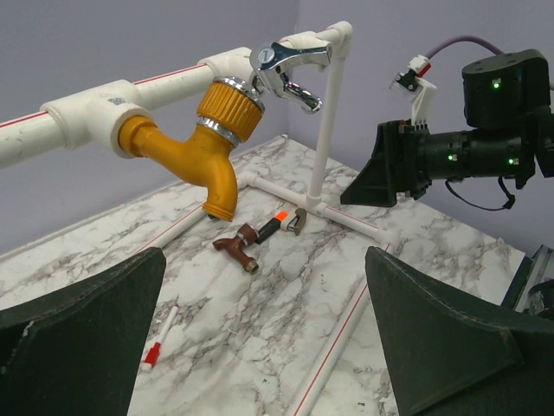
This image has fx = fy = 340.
**What is the distance between the camera and the point at x=285, y=86?
(A) 154 mm (B) 622 mm (C) 310 mm**
C

**Tell me the distance between the point at x=473, y=228 and the point at x=90, y=75.
(A) 1671 mm (B) 856 mm (C) 3264 mm (D) 6375 mm**
B

**Say which is more distant from the camera: the point at x=81, y=393 or the point at x=473, y=228.
(A) the point at x=81, y=393 (B) the point at x=473, y=228**
B

**Estimate the camera's range to the point at x=90, y=75.
(A) 595 mm (B) 351 mm**
A

**How far does the point at x=80, y=362 lie from the point of view of this shot?
(A) 255 mm (B) 150 mm (C) 88 mm**
C

**How far into the scene is the point at x=418, y=368, counting from the camera?
(A) 56 mm (B) 93 mm**
B

